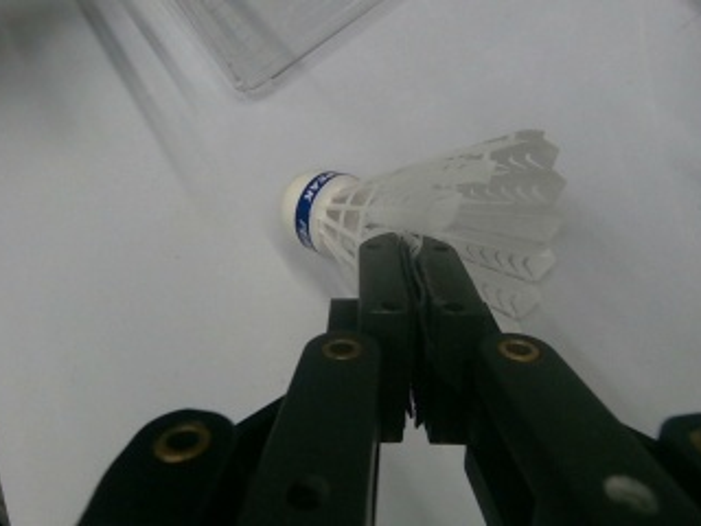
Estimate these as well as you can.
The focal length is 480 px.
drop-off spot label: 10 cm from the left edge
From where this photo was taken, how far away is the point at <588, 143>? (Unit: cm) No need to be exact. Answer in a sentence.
The point at <588, 143> appears at a camera distance of 15cm.
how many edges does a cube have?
a cube has 12 edges.
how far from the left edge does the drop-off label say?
10 cm
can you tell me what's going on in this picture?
a black gripper reaches over a white surface where a shuttlecock is lying, with part of a clear object near the top edge.
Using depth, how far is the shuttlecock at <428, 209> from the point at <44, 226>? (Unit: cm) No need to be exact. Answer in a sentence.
distance from the shuttlecock at <428, 209> to the point at <44, 226> is roughly 17cm
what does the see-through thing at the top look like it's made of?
it looks like clear plastic.
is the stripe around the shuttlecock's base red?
no, the stripe around its base is blue.
